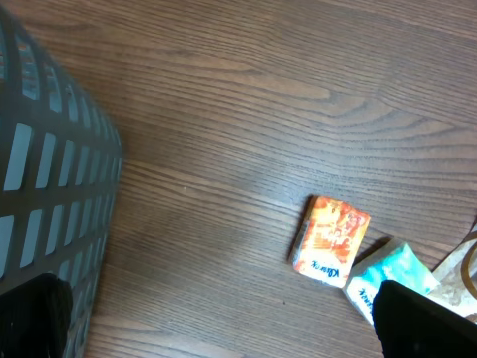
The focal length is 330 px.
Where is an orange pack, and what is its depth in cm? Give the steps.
Pixel: (336, 223)
Edges: (313, 278), (343, 202)
Span in the image = sqrt((343 - 313)**2 + (278 - 202)**2) = 82 px
Real span ~ 7.7 cm
Distance = focal length * real span / span in the image = 330 * 7.7 / 82 = 31.0 cm
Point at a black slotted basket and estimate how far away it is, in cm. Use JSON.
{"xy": [10, 148], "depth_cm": 11.8}
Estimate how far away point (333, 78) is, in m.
0.333
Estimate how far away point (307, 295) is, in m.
0.331
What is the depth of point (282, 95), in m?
0.334
